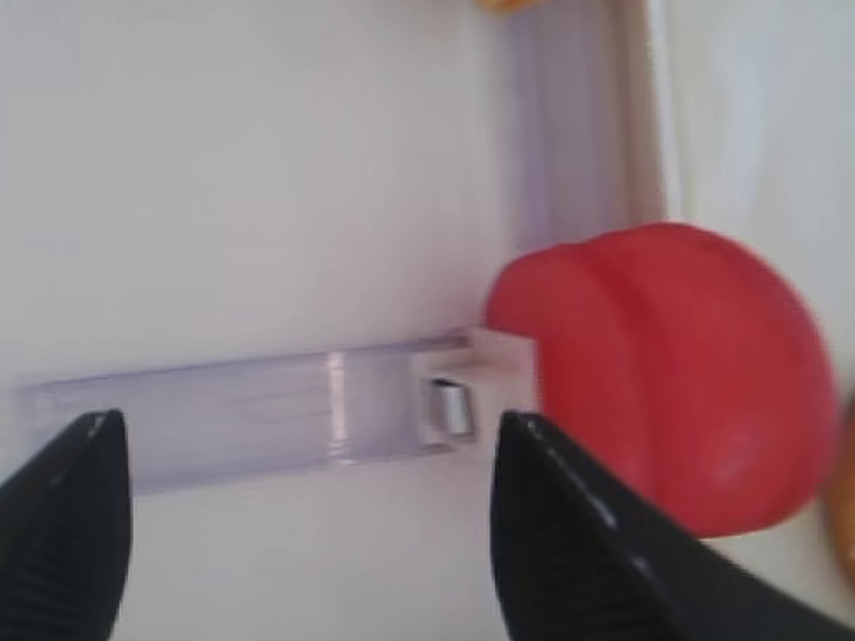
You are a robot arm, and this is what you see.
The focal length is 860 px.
Operator: If I poke the red tomato slices at x=673, y=374 on its left side, will it slide toward the centre of the photo? Format: JSON
Robot: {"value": "no"}
Operator: Is there more horizontal room between the red tomato slices at x=673, y=374 and the left edge of the photo than between it and the right edge? Format: JSON
Robot: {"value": "yes"}
